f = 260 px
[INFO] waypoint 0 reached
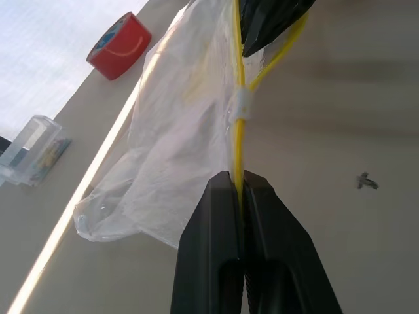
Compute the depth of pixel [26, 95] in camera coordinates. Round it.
27 in
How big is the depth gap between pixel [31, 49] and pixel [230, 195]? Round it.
23 in
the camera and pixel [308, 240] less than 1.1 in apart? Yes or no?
no
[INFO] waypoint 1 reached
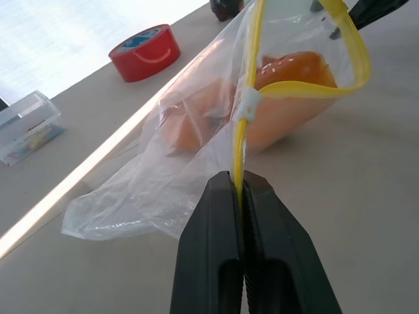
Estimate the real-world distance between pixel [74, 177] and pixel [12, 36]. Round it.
23 in
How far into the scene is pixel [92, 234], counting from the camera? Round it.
7 in
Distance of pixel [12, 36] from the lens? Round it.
25 in
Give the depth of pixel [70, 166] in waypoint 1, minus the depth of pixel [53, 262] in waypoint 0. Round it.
2 in
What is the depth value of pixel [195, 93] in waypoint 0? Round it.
8 in
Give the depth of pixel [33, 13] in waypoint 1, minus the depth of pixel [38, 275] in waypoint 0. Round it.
15 in
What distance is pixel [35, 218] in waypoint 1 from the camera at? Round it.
9 in
